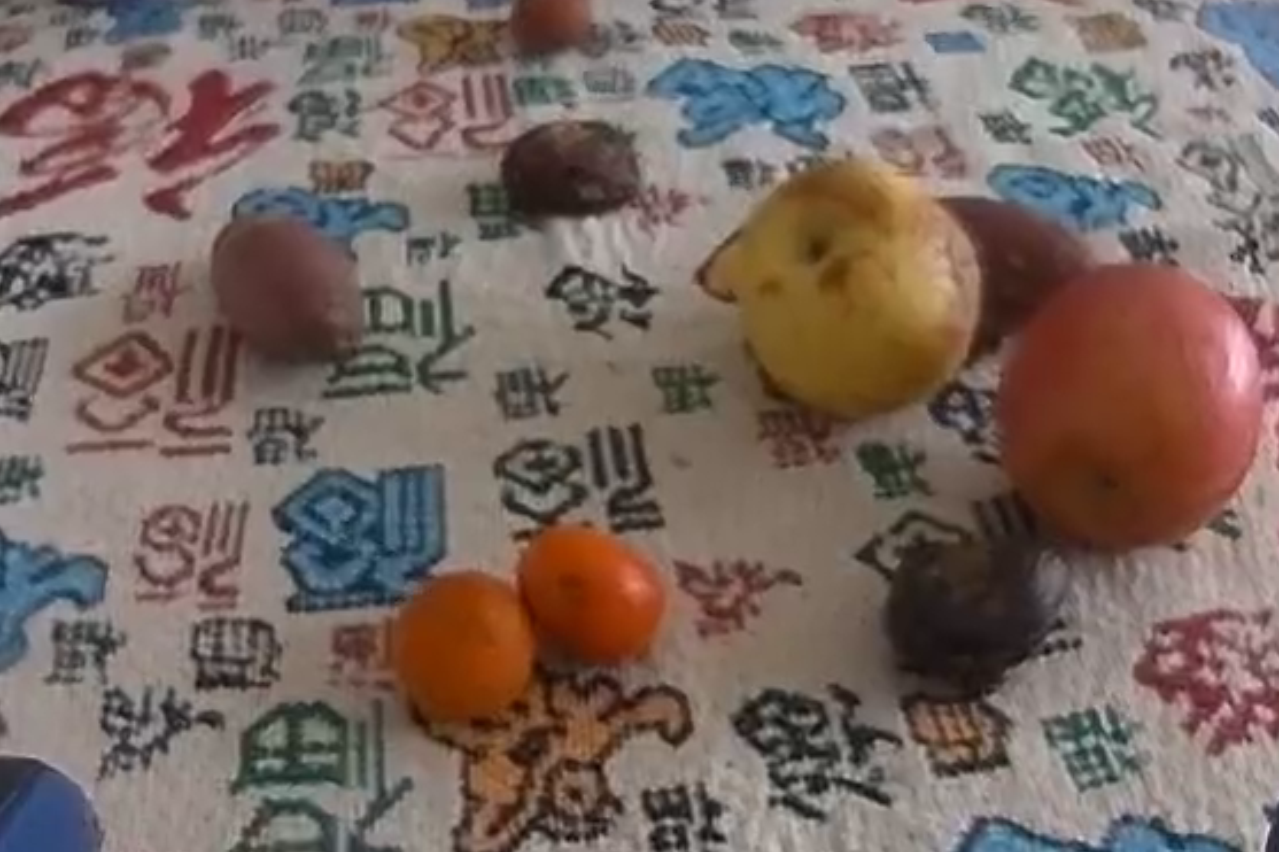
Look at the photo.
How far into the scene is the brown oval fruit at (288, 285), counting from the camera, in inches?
About 15.0 in.
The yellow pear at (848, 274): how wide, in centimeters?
About 6.3 cm.
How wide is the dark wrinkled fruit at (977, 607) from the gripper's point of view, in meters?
About 0.039 m.
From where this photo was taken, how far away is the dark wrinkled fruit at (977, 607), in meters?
About 0.294 m.
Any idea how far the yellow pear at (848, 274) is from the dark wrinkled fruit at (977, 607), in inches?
About 3.8 in.
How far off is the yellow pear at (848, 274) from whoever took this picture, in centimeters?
About 35.1 cm.
